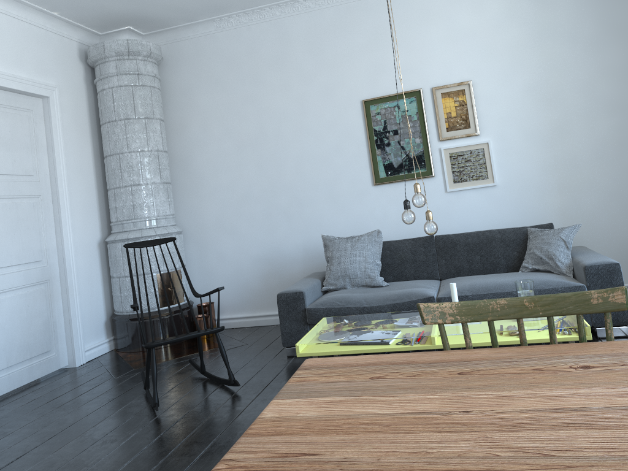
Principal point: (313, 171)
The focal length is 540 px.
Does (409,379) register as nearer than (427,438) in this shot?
No

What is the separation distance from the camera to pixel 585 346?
116cm

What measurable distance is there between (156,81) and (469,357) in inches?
187

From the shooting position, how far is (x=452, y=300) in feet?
9.85

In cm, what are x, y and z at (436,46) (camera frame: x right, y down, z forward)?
(112, -115, 496)

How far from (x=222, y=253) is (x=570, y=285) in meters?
3.23

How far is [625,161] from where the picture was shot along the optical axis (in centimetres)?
453

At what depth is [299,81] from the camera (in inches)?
208

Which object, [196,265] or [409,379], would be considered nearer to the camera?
[409,379]

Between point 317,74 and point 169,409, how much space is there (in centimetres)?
323

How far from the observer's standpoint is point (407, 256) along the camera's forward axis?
4.55m

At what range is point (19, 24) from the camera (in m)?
4.57

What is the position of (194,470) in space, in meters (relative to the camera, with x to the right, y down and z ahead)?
(-0.53, 1.33, 2.40)

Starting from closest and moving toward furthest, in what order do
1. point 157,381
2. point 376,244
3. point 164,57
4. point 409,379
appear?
point 409,379 < point 157,381 < point 376,244 < point 164,57

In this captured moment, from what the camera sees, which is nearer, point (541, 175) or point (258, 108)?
point (541, 175)

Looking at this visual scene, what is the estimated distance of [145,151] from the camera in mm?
5109

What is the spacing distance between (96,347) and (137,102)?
2280mm

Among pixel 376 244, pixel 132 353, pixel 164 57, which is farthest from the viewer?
pixel 164 57

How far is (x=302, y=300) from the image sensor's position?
4.01 meters

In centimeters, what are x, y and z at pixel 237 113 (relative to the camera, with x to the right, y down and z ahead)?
(-77, -58, 545)

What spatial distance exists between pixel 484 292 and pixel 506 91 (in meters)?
1.97

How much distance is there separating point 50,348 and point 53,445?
67.9 inches

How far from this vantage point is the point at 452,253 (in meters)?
4.46
